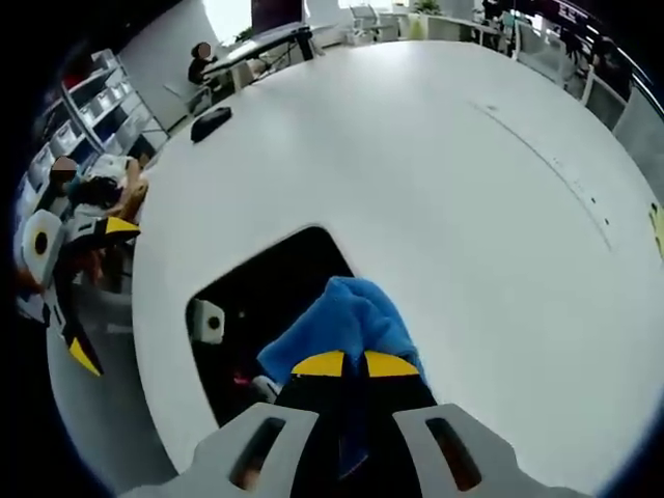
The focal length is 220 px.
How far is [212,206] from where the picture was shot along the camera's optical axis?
0.221 meters

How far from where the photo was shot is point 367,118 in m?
0.238

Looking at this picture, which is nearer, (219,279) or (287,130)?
(219,279)

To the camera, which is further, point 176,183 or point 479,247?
point 176,183

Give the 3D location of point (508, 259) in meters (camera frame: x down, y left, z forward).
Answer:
(0.005, -0.129, 0.139)

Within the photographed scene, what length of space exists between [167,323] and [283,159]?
229 millimetres

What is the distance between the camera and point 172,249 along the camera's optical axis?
210mm

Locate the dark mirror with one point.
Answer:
[270, 286]

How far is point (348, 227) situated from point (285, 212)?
0.063 metres

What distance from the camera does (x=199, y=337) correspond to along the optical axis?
0.501 feet

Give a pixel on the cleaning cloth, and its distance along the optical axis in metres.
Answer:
[348, 322], 0.117 metres

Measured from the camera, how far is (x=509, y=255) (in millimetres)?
140

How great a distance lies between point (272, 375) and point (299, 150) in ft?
0.743

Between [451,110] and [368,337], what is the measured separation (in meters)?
0.299

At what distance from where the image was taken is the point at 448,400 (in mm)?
109

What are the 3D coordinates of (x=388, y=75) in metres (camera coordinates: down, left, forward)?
(-0.332, -0.078, 0.301)

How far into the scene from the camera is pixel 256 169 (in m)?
0.231

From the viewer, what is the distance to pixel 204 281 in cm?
18.0

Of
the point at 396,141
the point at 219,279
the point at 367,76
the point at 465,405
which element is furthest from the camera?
the point at 367,76
